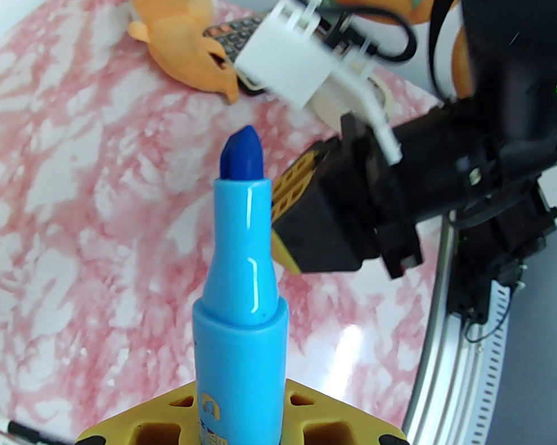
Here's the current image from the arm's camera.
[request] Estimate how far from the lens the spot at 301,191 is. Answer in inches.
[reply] It's roughly 7.8 in from the lens.
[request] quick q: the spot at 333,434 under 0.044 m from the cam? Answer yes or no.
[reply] No
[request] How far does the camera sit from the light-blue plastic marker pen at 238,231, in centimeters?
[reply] Roughly 4.9 cm from the viewpoint.
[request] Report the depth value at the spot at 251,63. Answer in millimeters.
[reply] Around 165 mm.
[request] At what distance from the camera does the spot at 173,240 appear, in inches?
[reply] Roughly 14.1 in.
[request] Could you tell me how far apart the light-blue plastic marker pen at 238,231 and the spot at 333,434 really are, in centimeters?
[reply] That's roughly 5.4 cm.
